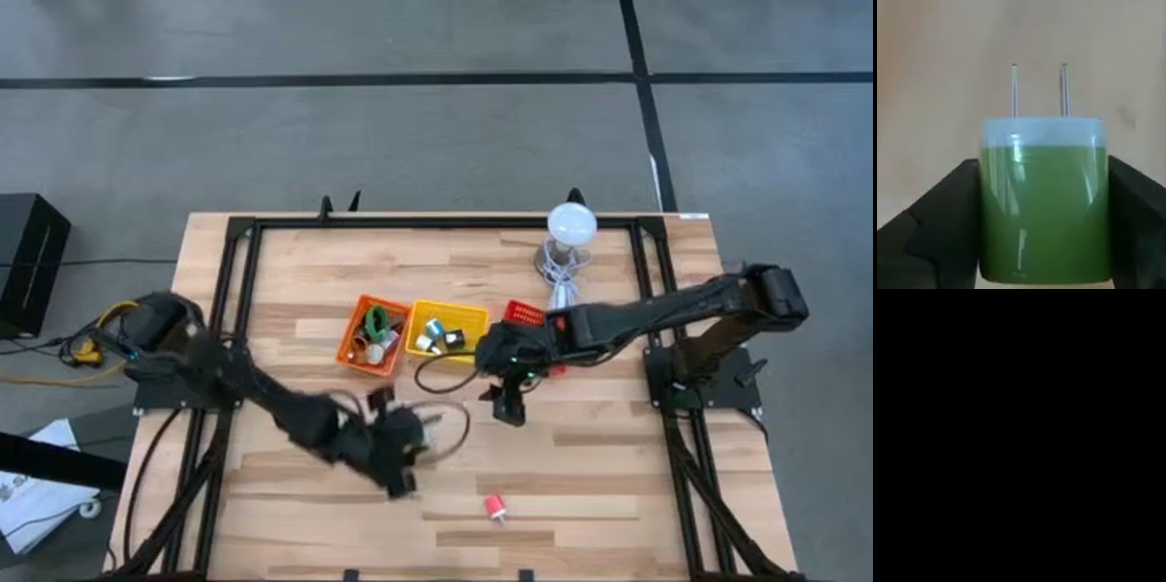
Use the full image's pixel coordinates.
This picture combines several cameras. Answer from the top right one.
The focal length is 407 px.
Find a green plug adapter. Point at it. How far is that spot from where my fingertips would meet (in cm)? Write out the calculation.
Where the fingertips would meet: pixel (1042, 177), depth ≈ 11.0 cm
Green plug adapter: pixel (1046, 208), depth ≈ 8.1 cm
Ahead = object depth - fingertip depth = 8.1 - 11.0 = -2.9 cm
Right of the fingertips ≈ -0.2 cm
Down from the fingertips ≈ 0.1 cm
Total distance = √(ahead² + right² + down²) = √((-2.9)² + (-0.2)² + 0.1²) = 2.9 cm
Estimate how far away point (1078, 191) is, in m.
0.083
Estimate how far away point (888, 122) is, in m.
0.205
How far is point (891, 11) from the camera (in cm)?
23.2
